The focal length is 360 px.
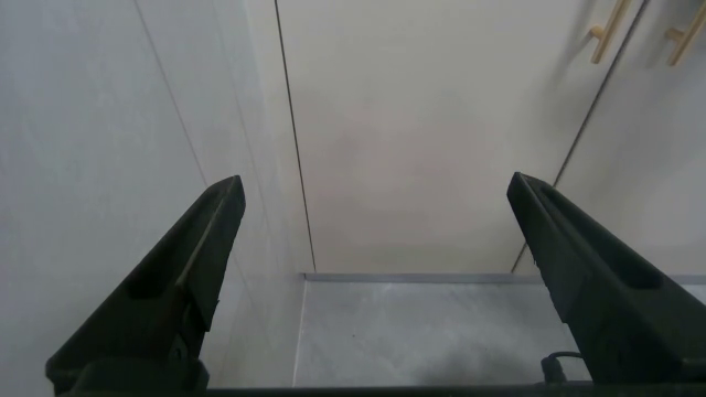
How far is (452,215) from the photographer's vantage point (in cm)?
60.9

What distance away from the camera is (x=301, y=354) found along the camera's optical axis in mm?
704

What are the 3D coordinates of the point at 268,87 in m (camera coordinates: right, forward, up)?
(-0.101, 0.441, 0.143)

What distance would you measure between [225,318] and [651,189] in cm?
65.5

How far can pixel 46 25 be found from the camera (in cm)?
13.5

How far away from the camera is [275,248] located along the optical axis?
0.51 m

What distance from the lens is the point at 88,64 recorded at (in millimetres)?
156

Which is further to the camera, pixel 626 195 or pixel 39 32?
pixel 626 195

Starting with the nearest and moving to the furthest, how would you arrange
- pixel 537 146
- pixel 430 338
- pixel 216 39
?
pixel 216 39 < pixel 537 146 < pixel 430 338

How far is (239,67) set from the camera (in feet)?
1.17

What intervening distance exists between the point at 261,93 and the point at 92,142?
0.30 metres

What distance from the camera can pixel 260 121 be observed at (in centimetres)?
43.0

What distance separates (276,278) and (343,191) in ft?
0.55

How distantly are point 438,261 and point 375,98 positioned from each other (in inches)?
14.82

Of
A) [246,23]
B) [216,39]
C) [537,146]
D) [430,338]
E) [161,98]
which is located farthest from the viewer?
[430,338]

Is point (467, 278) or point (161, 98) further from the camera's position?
point (467, 278)

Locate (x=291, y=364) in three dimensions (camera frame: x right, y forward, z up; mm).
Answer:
(-108, 653, -295)

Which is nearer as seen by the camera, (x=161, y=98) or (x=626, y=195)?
(x=161, y=98)

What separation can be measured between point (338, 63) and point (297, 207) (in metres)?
0.25

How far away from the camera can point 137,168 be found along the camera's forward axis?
191 millimetres

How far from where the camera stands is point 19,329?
5.08 inches

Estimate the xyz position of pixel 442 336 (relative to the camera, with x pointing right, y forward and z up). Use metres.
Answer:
(0.191, 0.741, -0.278)

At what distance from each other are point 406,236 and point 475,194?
0.14 meters
